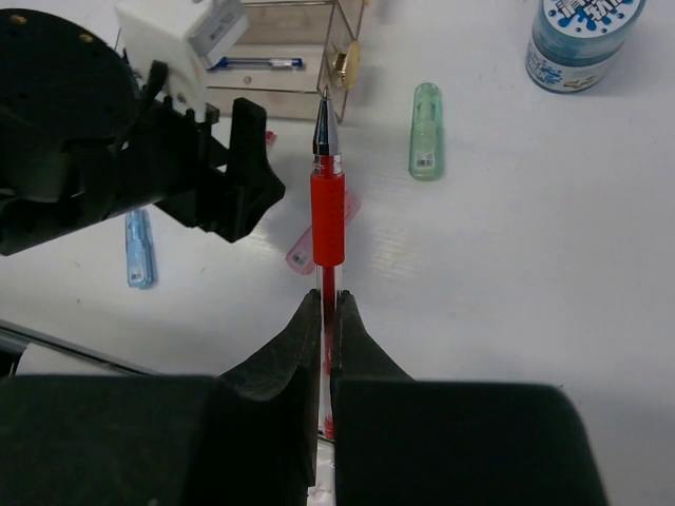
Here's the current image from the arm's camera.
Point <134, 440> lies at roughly 3.1 cm from the camera.
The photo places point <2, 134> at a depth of 14.6 cm.
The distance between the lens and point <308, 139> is 39.4 cm.
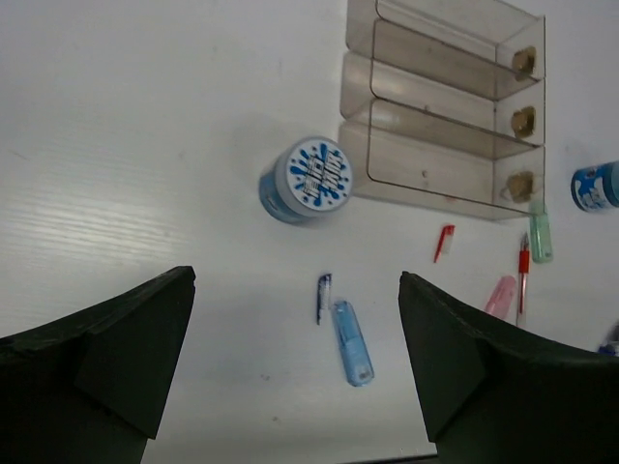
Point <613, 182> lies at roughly 48.8 cm from the camera.
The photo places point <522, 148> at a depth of 43.0 cm.
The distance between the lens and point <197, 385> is 32.1 cm.
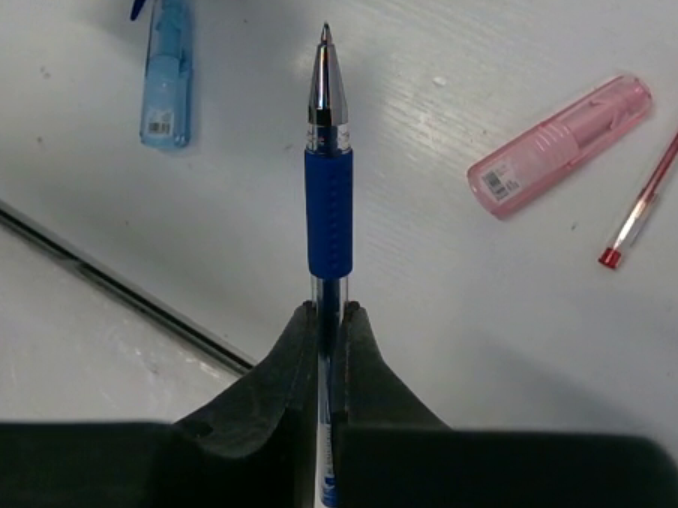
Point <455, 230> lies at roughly 28.0 cm from the camera.
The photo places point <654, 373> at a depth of 25.5 cm.
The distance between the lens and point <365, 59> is 29.0 cm.
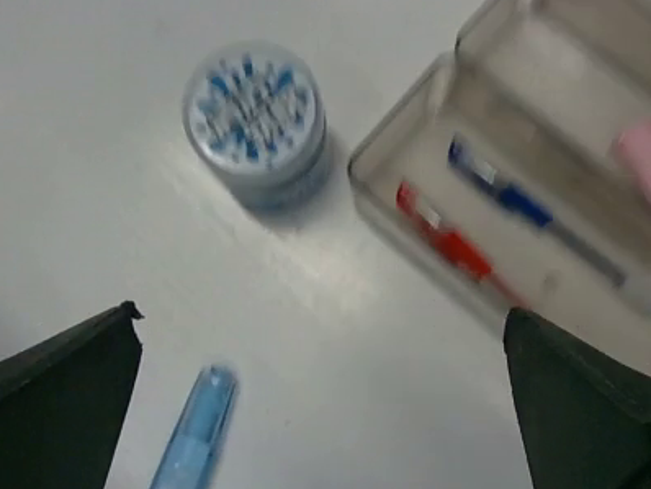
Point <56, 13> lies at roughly 38.3 cm from the camera.
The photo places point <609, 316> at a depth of 33.1 cm.
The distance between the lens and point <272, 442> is 33.5 cm.
